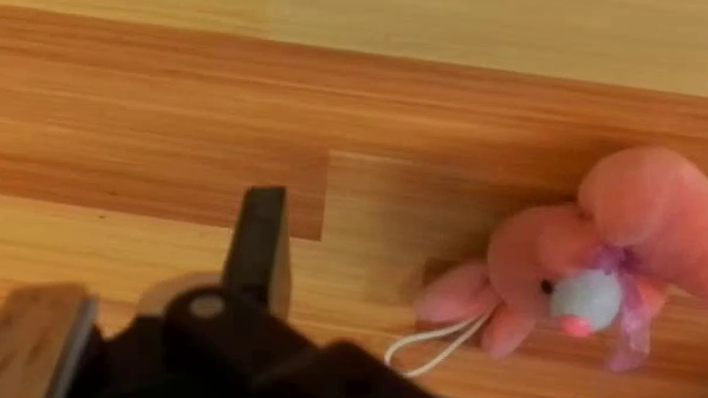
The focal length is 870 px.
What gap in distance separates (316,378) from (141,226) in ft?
0.59

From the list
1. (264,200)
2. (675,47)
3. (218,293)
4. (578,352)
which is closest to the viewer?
(218,293)

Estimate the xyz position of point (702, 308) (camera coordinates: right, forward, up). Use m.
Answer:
(0.100, 0.248, -0.031)

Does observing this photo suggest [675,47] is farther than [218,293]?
Yes

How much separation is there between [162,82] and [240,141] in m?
0.03

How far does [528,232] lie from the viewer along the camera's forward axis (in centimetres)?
22.7

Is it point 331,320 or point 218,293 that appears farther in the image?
point 331,320

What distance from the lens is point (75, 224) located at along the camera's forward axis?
26.6 cm

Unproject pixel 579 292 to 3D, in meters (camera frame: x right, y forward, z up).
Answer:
(0.056, 0.216, -0.023)

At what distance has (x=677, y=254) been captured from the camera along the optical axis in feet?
0.70

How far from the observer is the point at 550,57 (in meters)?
0.22

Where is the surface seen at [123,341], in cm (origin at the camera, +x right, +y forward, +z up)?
(-3.0, 11.8, -1.9)

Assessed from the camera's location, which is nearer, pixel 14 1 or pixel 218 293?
pixel 218 293

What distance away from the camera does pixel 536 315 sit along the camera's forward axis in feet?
0.78

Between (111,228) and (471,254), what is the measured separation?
0.352ft

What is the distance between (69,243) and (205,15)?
0.09m

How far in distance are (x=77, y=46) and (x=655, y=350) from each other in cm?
18.7

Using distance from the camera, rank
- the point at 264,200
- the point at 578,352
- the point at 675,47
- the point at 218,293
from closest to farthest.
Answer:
1. the point at 218,293
2. the point at 264,200
3. the point at 675,47
4. the point at 578,352

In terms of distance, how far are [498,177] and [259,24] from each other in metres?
0.08

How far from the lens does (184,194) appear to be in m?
0.26

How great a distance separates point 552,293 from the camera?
225 mm

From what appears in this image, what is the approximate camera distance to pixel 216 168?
0.818 ft

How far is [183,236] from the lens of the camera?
0.26 metres
